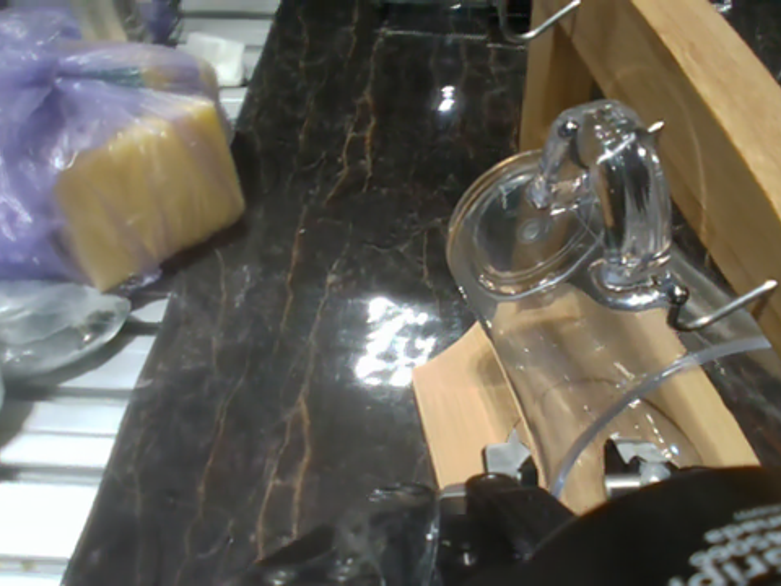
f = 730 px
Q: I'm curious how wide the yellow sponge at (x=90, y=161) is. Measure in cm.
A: 7.5
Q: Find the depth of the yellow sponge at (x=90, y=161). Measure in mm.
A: 364
